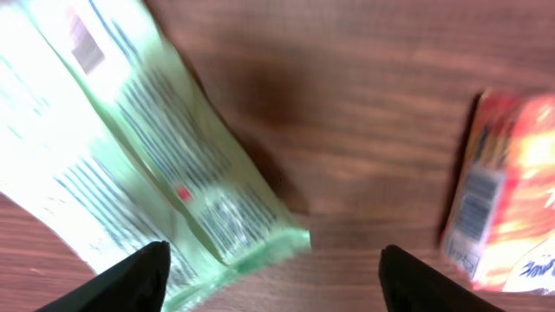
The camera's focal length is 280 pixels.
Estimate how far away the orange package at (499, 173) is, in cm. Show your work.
Physical size ≈ 7.9 cm
Opposite edges: (499, 94), (499, 290)
Apparent size = 290 - 94 = 196 px
Distance from the camera = focal length × physical size / apparent size = 280 × 7.9 / 196 = 11.3 cm
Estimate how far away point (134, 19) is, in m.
0.101
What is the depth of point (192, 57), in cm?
10.6
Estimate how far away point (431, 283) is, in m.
0.065
